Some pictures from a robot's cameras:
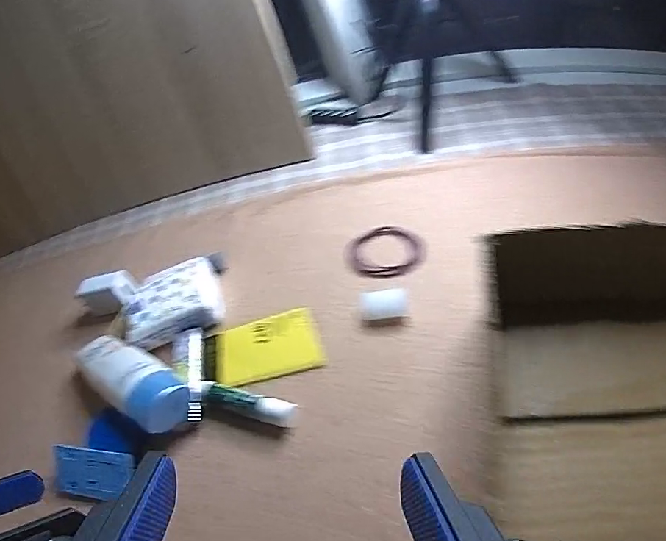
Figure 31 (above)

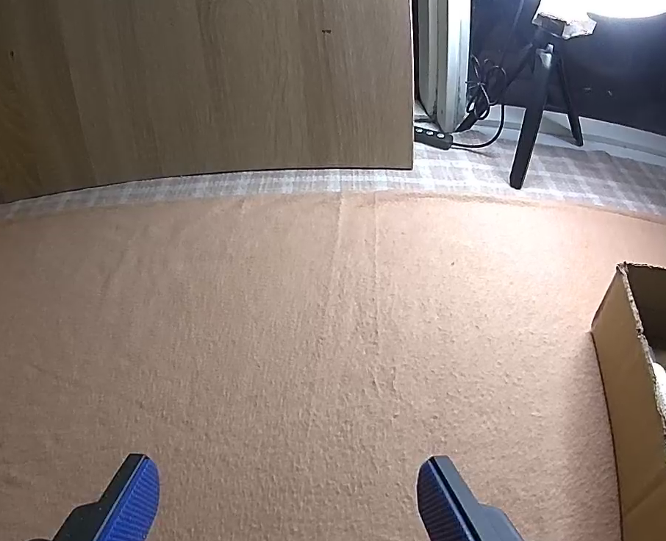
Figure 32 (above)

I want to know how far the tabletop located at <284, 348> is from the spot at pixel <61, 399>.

17 centimeters

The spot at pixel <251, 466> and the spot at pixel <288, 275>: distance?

16 centimeters

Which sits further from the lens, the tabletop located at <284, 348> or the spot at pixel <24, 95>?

The spot at pixel <24, 95>

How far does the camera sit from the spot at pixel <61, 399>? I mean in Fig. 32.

28 centimeters

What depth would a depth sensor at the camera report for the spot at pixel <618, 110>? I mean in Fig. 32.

55 centimeters

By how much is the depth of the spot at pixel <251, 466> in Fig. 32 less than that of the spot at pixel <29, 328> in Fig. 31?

18 centimeters

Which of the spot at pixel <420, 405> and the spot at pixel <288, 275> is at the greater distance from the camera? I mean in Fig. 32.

The spot at pixel <288, 275>

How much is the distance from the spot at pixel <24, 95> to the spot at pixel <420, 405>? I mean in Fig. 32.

57 centimeters

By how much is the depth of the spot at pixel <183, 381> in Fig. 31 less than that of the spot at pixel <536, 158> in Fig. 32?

22 centimeters

